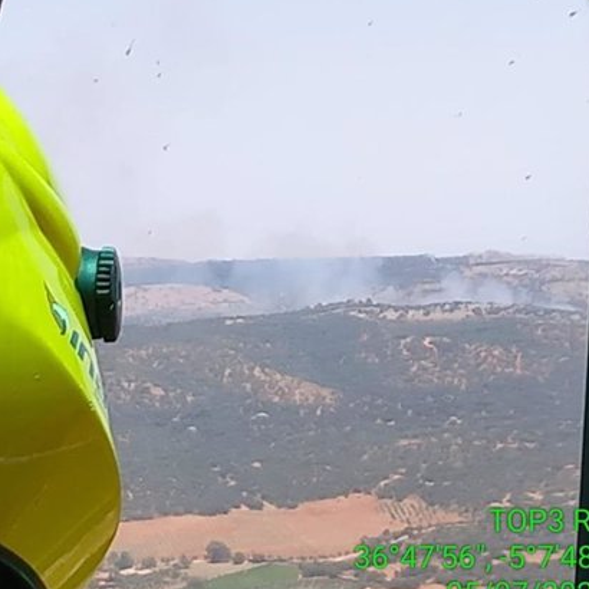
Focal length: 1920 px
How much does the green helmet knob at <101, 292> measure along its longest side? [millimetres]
38 mm
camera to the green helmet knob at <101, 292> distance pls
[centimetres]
80.1 cm
